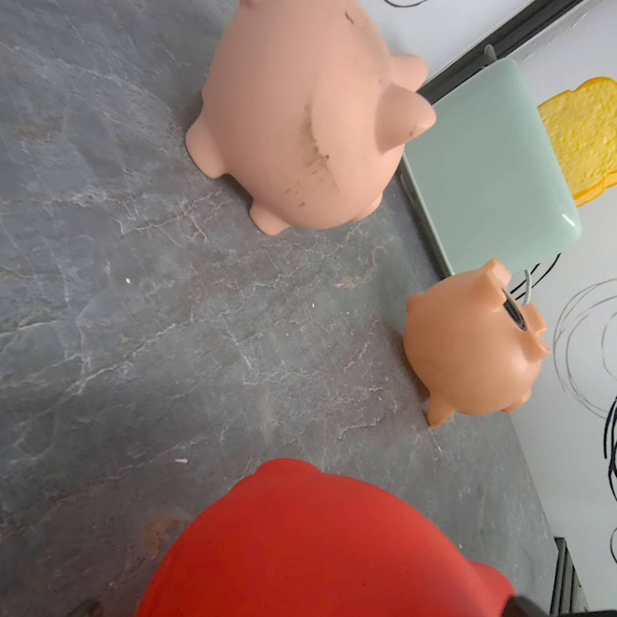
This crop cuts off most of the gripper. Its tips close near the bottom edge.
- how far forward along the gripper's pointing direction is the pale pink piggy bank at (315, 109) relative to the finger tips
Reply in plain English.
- Projected onto the approach axis, the distance from the fingertips to the pale pink piggy bank at (315, 109) comes to 16.3 centimetres.
